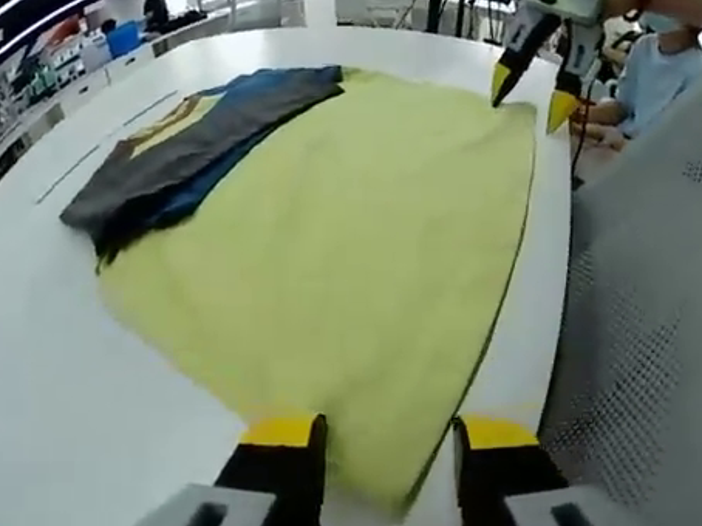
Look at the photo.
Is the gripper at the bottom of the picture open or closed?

It is open, with a clear gap between its two fingers.

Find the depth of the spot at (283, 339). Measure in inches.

5.8 inches

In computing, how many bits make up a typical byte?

Eight bits

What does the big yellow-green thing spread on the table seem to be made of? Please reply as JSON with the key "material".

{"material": "fabric"}

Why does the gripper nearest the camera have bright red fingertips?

Its fingertips are actually yellow, not red.

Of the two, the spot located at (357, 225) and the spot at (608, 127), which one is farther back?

the spot at (608, 127)

